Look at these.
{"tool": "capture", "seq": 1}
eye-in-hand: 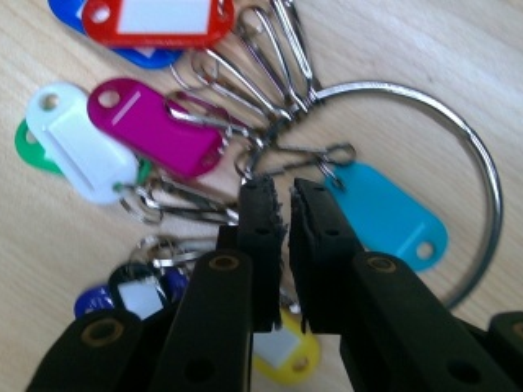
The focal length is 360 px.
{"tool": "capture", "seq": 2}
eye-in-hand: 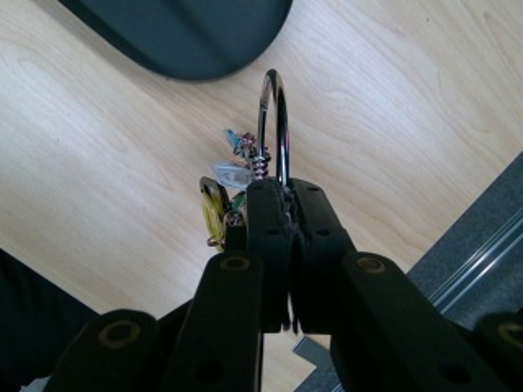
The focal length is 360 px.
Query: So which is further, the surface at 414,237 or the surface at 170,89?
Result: The surface at 414,237
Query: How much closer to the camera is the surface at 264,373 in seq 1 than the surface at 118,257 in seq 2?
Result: 18.1 cm
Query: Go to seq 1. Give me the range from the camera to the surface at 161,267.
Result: 12.3 cm
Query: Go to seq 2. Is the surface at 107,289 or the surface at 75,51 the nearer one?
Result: The surface at 75,51
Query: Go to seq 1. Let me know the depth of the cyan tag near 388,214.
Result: 12.0 cm
